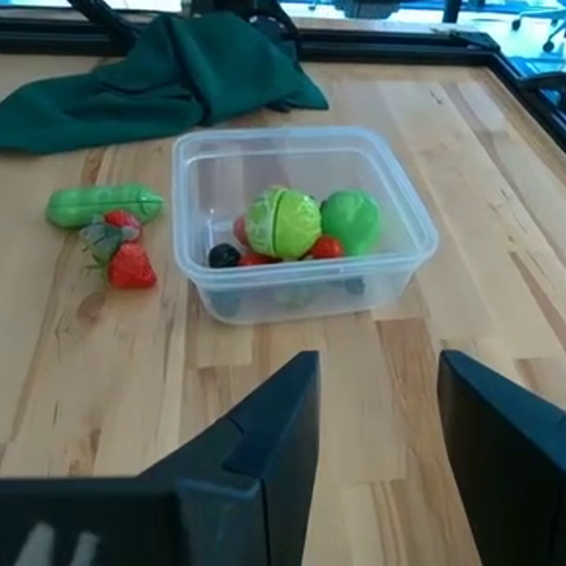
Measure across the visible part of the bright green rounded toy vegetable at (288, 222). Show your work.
Physical size ~ 5.3 cm
Edges: (246, 222), (319, 222)
Size in the image = 319 - 246 = 73 px
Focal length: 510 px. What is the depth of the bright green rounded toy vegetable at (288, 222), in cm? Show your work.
Depth = focal length * physical size / size in the image = 510 * 5.3 / 73 = 37.0 cm
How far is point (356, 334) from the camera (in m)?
0.355
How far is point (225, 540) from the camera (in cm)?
4.6
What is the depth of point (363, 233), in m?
0.384
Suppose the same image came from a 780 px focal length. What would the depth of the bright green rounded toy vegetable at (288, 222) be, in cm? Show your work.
Depth = focal length * physical size / size in the image = 780 * 5.3 / 73 = 56.6 cm
